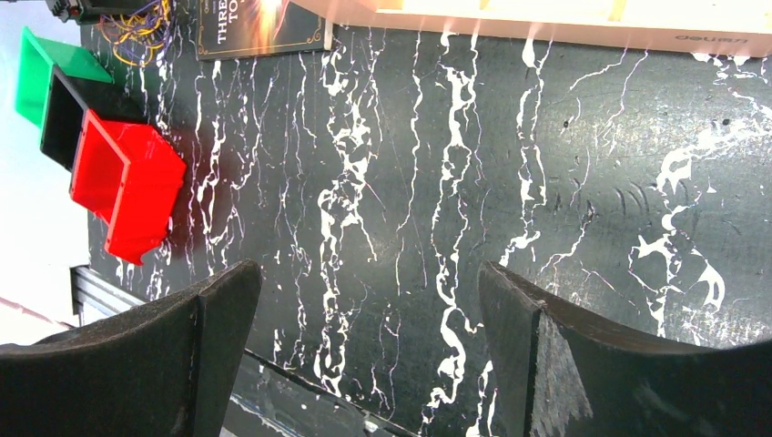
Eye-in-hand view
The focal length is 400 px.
[request] Should someone who says the dark book appears left of the gripper in the wrist camera view be corrected?
[reply] no
[request] If the gripper swept sideways toward the dark book, which of its sides, left or right, would the gripper reach first, as seen from the camera?
[reply] right
